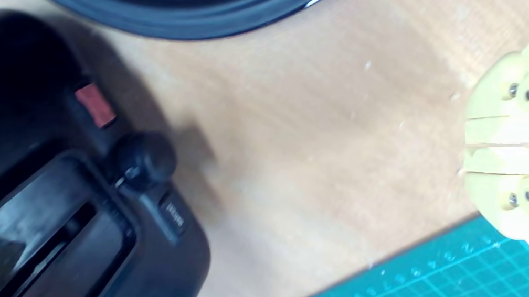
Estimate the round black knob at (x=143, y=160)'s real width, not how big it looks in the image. Around 3.8 centimetres, I'd say.
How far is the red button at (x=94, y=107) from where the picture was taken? Its depth is about 24.3 centimetres.
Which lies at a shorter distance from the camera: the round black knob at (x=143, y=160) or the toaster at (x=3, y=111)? The toaster is closest.
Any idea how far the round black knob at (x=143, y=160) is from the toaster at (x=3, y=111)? My estimate is 7.7 centimetres.
